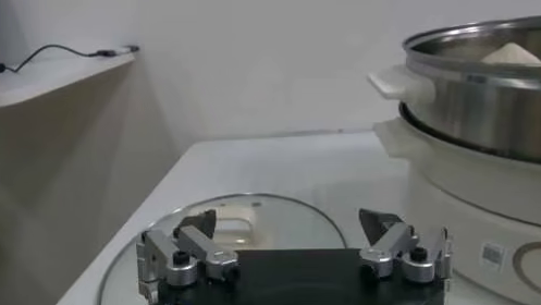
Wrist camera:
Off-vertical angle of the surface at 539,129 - 0 deg
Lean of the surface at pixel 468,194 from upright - 7 deg
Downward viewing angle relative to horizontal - 24 deg
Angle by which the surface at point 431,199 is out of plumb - 2 deg
